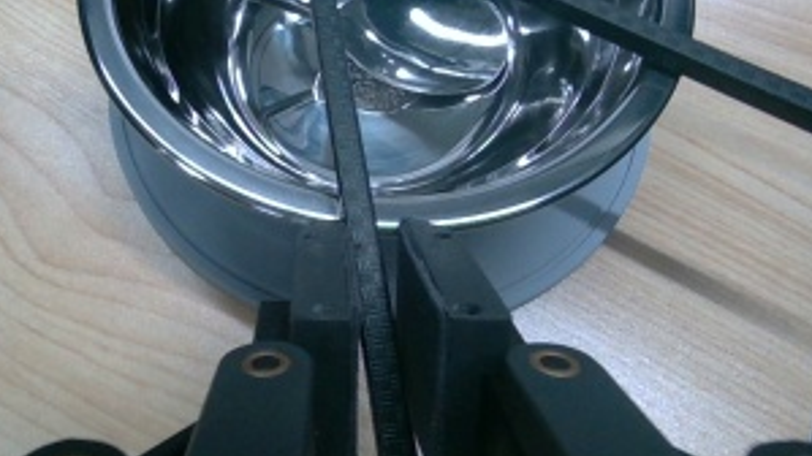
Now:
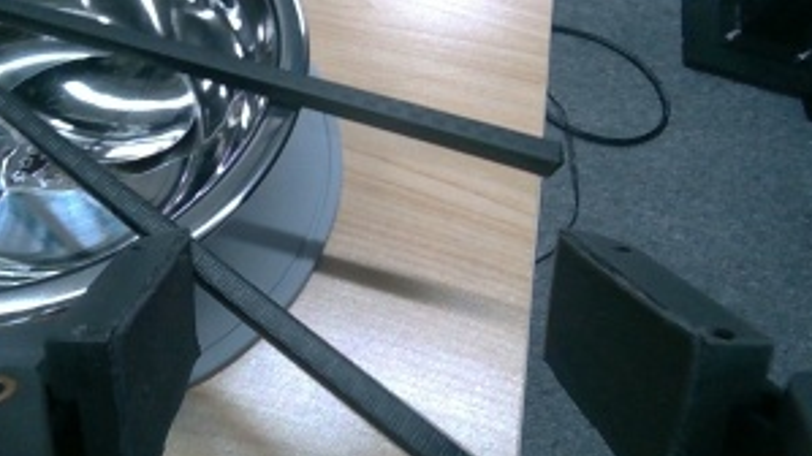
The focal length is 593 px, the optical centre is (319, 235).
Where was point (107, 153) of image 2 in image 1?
[419, 82]
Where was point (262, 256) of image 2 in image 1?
[558, 216]
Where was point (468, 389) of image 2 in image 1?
[750, 402]
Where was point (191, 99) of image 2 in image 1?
[505, 38]
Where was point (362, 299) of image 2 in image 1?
[648, 282]
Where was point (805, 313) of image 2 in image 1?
out of view
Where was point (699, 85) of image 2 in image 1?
out of view
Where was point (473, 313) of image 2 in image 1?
[769, 325]
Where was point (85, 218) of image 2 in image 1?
[388, 142]
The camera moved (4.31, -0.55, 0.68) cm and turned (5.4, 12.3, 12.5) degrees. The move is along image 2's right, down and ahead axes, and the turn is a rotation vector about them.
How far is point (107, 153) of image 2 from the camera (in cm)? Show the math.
In image 1: (419, 82)
Lens distortion: small
Corrected for the turn = (419, 82) rotated by (-5.4, -12.3, -12.5) degrees = (262, 137)
Disparity in x = 262 - 107 = 155 px
Pixels from centre = 262 - 319 = -57 px
Depth = (focal length * move right - pixels from centre * move ahead) / disparity = (593 * 4.31 - (-57) * 0.68) / 155 = (2555.83 - (-38.76)) / 155 = 2594.59 / 155 = 16.7 cm
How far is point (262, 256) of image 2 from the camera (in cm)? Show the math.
In image 1: (558, 216)
Lens distortion: small
Corrected for the turn = (558, 216) rotated by (-5.4, -12.3, -12.5) degrees = (417, 236)
Disparity in x = 417 - 262 = 155 px
Pixels from centre = 417 - 319 = 98 px
Depth = (focal length * move right - pixels from centre * move ahead) / disparity = (593 * 4.31 - 98 * 0.68) / 155 = (2555.83 - 66.64) / 155 = 2489.19 / 155 = 16.1 cm
